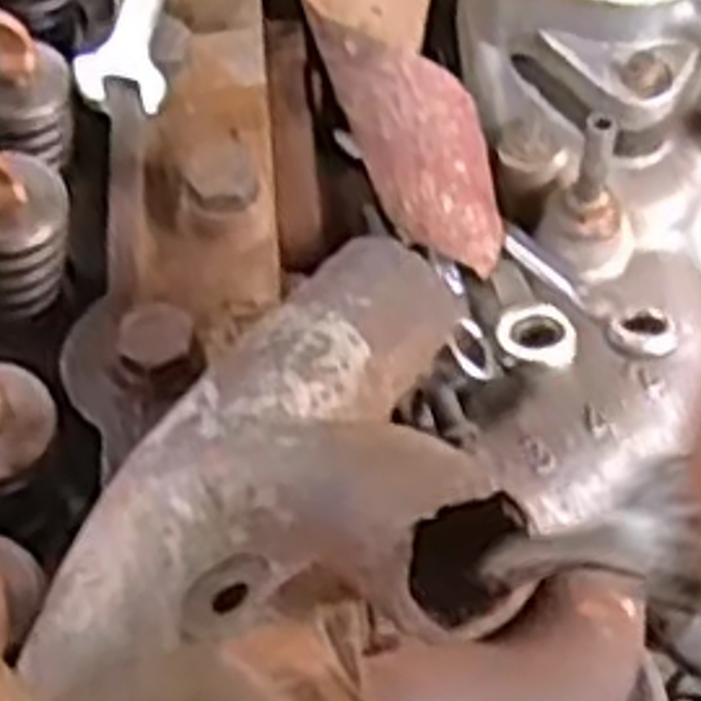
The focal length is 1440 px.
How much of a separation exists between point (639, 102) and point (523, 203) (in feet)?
0.150

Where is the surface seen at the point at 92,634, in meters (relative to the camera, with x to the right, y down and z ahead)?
(-0.052, 0.057, 0.295)

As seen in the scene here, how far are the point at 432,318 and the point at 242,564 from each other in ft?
0.282

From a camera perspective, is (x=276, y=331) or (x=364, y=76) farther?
(x=364, y=76)

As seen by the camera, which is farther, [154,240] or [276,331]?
[154,240]

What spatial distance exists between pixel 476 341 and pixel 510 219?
0.053 m

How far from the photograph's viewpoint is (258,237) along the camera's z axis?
412mm

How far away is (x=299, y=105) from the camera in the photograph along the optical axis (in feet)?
1.473

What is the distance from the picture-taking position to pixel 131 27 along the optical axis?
42.2 cm

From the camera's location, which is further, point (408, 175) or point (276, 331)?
point (408, 175)

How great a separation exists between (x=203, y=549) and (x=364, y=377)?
0.058 m

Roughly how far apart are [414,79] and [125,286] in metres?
0.102

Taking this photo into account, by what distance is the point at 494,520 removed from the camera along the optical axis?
0.884 ft

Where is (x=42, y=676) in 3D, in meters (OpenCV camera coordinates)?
(-0.061, 0.065, 0.294)

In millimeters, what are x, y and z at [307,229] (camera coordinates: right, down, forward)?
(-13, -37, 443)

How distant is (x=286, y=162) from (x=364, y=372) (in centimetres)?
13.3

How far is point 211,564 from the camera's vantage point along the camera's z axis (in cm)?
29.6

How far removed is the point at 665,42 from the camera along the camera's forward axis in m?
0.412

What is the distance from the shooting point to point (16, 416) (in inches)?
13.32

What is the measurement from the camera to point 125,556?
0.994 feet

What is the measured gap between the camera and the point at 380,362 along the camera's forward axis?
335mm
